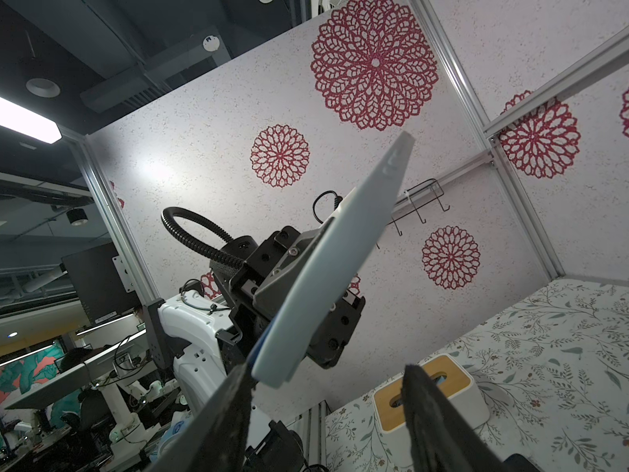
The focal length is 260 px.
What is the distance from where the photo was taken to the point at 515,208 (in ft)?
2.445

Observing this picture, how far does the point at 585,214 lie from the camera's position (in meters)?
0.585

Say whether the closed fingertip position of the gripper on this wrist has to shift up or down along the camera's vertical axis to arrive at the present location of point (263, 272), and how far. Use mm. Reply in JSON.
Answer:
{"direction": "up", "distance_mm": 23}

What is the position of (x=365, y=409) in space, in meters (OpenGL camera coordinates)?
(0.121, -0.378, -0.619)

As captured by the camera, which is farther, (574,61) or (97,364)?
(97,364)

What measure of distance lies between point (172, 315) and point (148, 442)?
3.414ft

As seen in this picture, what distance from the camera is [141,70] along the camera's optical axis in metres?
2.342

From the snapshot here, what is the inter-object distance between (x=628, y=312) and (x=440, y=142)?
0.535m

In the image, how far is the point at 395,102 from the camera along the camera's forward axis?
762 mm

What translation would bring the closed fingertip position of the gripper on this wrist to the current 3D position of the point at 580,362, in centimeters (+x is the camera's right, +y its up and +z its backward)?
(44.7, -15.2, -33.2)

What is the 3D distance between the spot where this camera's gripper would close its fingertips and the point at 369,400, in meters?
0.650

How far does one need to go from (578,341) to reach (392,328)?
0.397 m

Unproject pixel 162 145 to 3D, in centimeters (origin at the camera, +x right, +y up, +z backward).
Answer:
(-43.2, 24.3, -77.4)

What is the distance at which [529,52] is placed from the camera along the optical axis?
54.1 centimetres

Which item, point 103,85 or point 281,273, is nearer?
point 281,273

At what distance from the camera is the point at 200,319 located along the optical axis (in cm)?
40.1

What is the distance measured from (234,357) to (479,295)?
72.5 centimetres

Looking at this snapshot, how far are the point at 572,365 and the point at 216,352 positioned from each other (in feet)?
1.908

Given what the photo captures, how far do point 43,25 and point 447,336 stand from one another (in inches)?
120.18

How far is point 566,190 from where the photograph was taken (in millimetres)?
604

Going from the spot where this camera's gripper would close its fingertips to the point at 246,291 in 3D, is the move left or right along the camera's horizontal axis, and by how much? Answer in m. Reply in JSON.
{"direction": "left", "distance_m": 0.059}

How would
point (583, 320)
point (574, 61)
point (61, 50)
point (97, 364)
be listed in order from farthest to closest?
point (61, 50), point (97, 364), point (583, 320), point (574, 61)

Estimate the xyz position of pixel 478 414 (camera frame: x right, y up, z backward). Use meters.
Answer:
(0.272, -0.275, -0.427)

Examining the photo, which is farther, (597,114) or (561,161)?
(561,161)

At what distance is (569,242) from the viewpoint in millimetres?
653

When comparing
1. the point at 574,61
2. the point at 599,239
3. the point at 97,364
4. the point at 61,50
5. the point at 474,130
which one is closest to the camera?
the point at 574,61

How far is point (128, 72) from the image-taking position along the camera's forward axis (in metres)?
2.344
